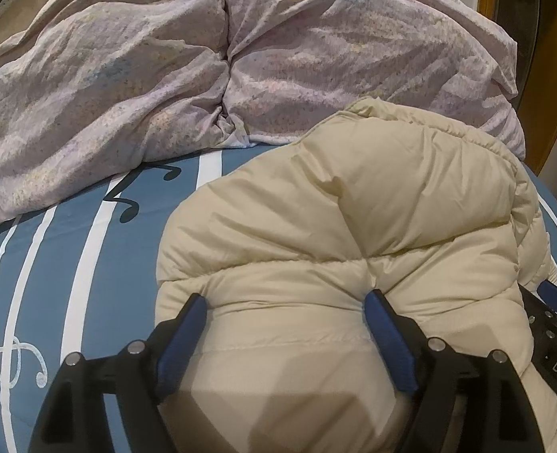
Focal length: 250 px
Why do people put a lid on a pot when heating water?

A lid keeps the heat in, so the water boils sooner.

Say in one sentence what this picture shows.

A puffy beige padded item lies on a blue and white striped cloth, with dark gripper fingers reaching in from the bottom.

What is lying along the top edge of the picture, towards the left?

Crumpled pale lilac patterned fabric

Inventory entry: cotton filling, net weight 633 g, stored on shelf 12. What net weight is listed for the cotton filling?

633 g

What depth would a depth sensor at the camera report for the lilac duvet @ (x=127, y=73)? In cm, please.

About 20.7 cm.

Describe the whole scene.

A shiny beige quilted item is bunched up on a blue cloth with white stripes and music notes. Behind it is a crumpled, pale patterned fabric. Two dark gripper fingers are at the bottom, touching the beige item.

